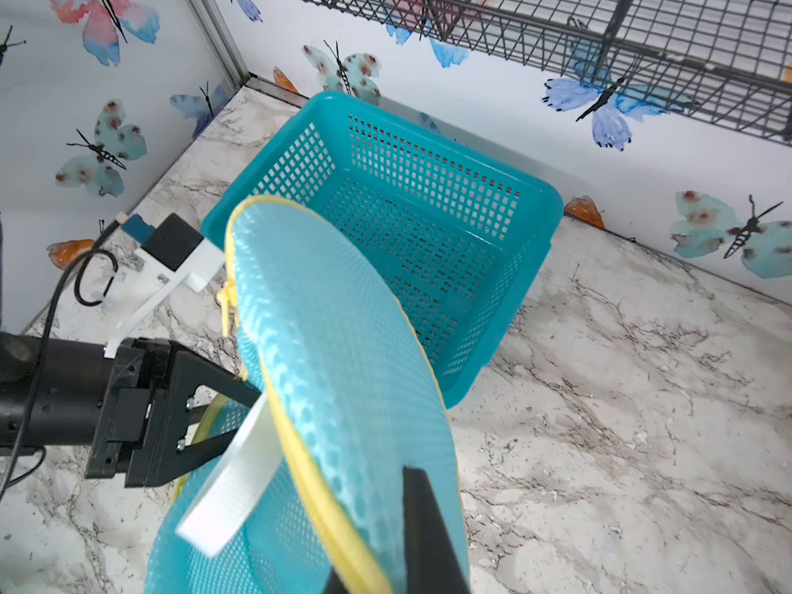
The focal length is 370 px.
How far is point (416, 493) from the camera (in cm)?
7.7
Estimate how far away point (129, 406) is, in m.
0.20
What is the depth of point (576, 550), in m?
0.36
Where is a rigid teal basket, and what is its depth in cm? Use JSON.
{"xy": [448, 219], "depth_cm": 51.4}
